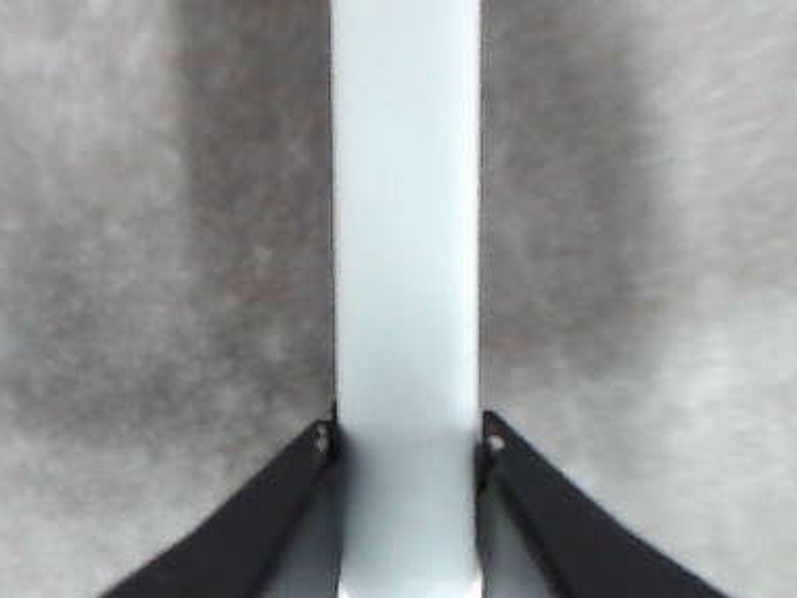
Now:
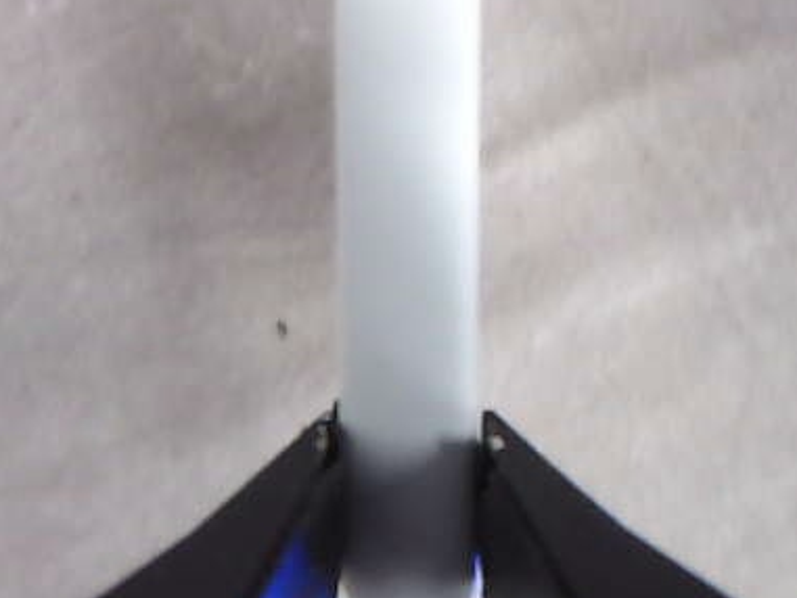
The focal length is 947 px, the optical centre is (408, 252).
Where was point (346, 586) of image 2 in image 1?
moved
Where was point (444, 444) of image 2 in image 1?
moved
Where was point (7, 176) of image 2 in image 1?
out of view
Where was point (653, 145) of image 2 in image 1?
out of view
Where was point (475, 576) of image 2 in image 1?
moved
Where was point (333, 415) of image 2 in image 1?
on the gripper
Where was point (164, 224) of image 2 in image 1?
out of view
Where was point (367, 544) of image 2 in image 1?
moved
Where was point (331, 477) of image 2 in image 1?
on the gripper
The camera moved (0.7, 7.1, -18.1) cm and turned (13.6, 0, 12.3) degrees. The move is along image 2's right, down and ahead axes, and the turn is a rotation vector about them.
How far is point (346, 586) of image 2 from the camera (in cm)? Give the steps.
Same point in image 1: it moved, so can't triangulate
Depth by eye ≈ 12.1 cm
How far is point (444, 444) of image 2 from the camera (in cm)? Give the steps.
Same point in image 1: it moved, so can't triangulate
Depth by eye ≈ 11.5 cm
